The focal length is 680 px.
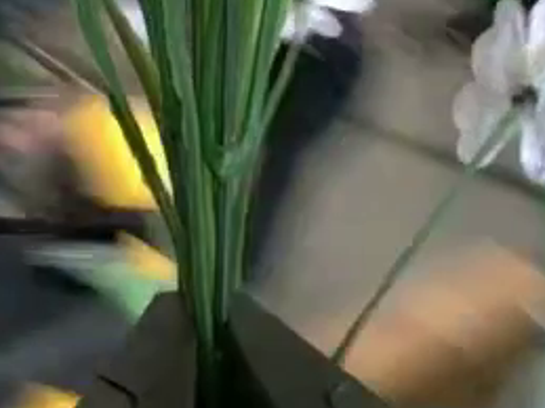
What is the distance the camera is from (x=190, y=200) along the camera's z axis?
3.89 inches

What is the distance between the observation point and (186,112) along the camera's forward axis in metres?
0.098

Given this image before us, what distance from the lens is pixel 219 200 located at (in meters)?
0.099

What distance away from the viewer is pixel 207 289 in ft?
0.321

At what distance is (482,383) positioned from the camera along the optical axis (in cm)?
61.0

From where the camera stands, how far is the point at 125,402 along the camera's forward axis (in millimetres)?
68

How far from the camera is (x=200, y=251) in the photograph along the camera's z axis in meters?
0.099

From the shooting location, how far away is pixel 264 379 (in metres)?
0.076

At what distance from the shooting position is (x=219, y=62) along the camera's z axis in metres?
0.097
